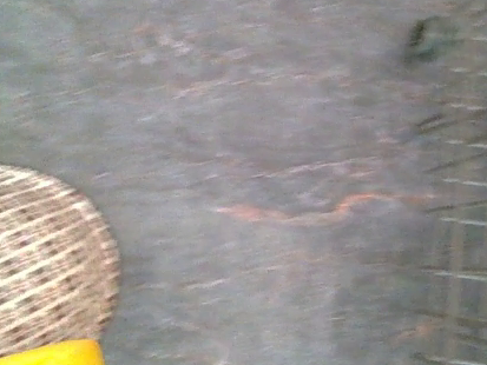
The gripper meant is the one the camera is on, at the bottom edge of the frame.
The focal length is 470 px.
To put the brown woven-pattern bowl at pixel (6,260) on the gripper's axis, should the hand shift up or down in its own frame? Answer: In the gripper frame, pointing straight at the brown woven-pattern bowl at pixel (6,260) requires the gripper to move down.
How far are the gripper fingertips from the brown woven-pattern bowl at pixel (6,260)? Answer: The brown woven-pattern bowl at pixel (6,260) sits 24.9 centimeters from the gripper's fingertips.
